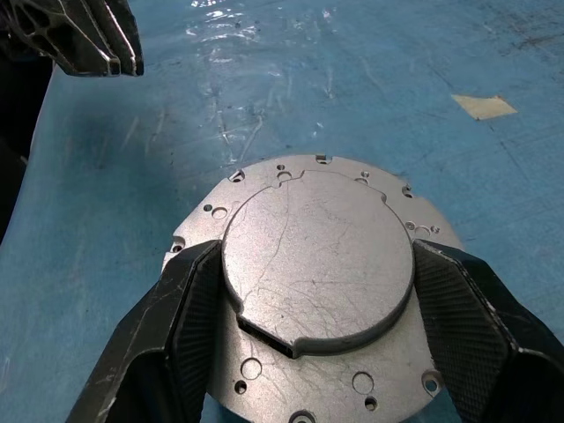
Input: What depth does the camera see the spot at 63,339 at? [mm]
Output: 146 mm.
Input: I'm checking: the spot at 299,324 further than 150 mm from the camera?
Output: No.
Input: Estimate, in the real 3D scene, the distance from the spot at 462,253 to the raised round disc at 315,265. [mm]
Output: 36 mm.
